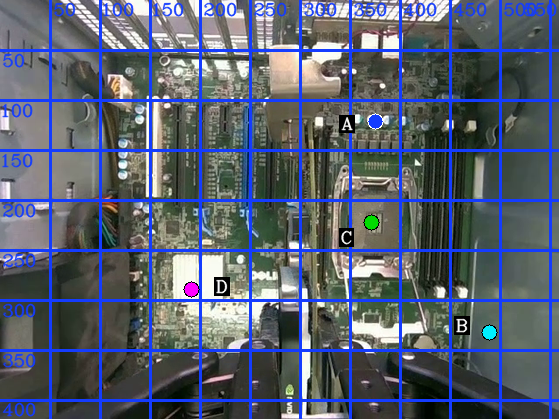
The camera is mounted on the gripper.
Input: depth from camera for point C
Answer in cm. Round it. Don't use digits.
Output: Thirty-one centimetres
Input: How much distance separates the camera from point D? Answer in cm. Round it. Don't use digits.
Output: Thirty-one centimetres
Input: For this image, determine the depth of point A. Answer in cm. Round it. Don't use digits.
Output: Thirty-one centimetres
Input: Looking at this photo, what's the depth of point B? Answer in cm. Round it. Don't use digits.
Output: Twenty-nine centimetres
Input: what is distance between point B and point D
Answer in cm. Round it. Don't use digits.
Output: Twenty-six centimetres
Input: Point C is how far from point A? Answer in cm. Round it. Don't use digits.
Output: Nine centimetres
